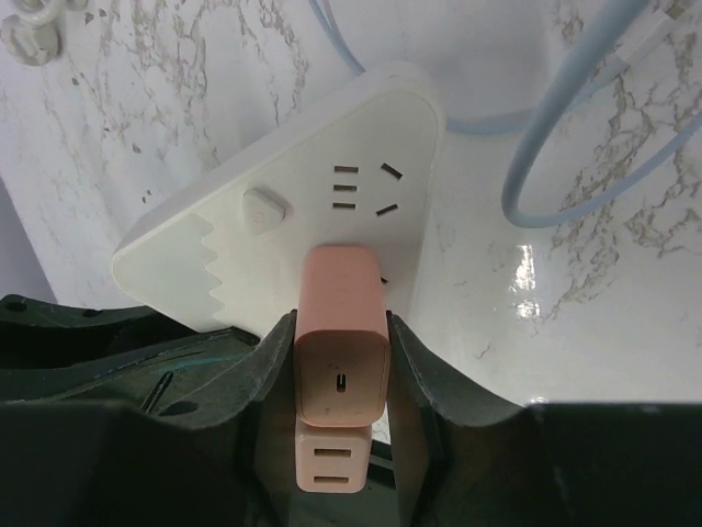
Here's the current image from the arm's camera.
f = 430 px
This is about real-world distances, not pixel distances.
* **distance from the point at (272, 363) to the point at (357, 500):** 0.263 m
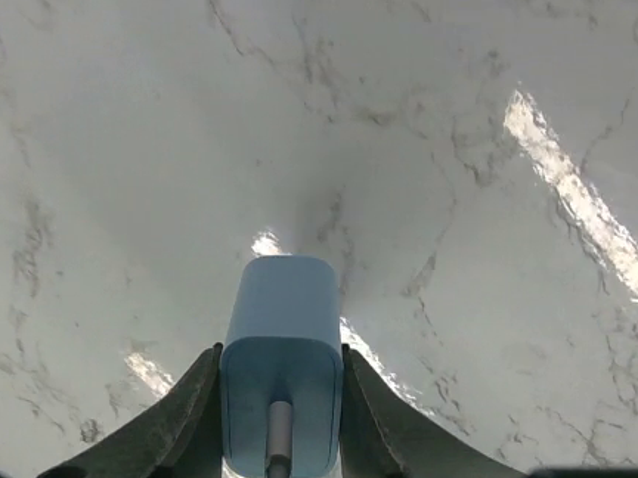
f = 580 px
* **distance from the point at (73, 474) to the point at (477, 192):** 0.136 m
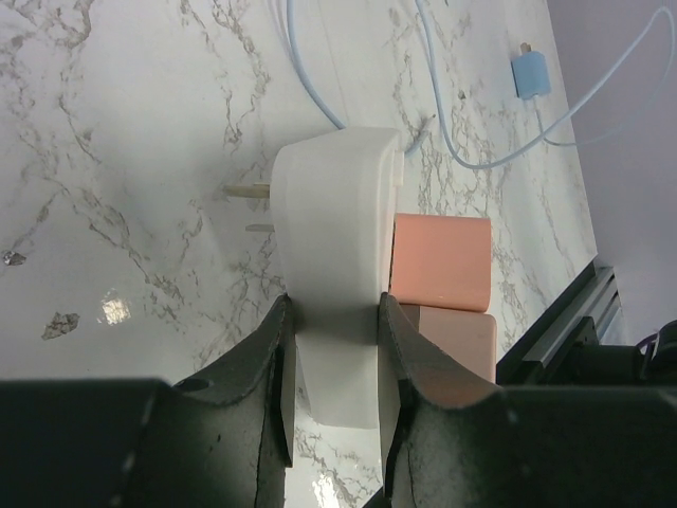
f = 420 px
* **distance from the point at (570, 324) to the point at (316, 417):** 0.426 m
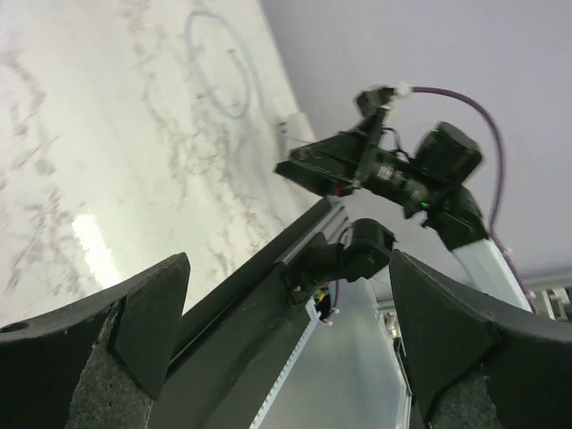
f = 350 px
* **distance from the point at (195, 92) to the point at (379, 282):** 0.670 m
